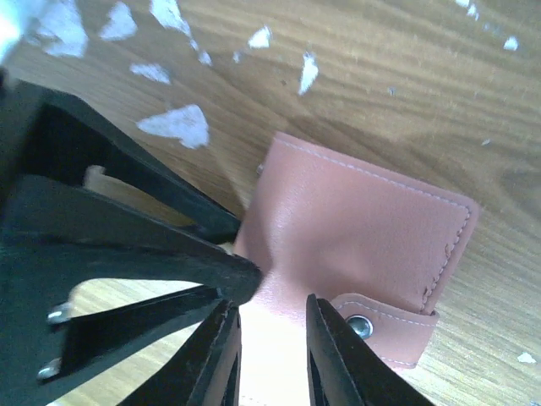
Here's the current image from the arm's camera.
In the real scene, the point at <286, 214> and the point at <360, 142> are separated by 4.2 centimeters, point to point.
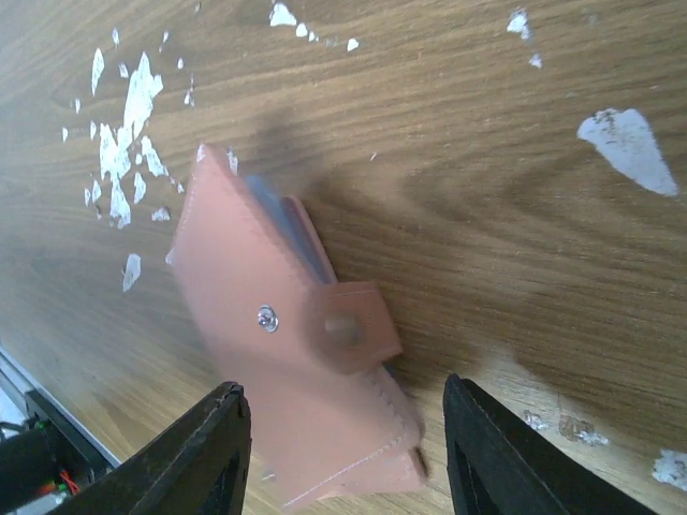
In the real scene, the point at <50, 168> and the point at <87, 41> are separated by 12.1 centimeters, point to point.
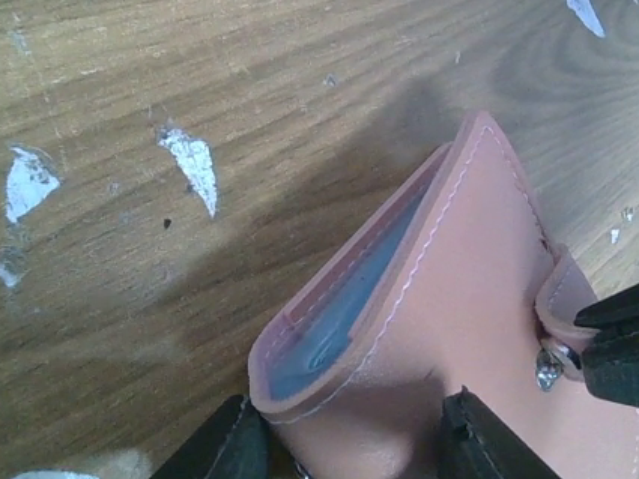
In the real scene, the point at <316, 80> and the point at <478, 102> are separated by 4.8 centimeters, point to point.
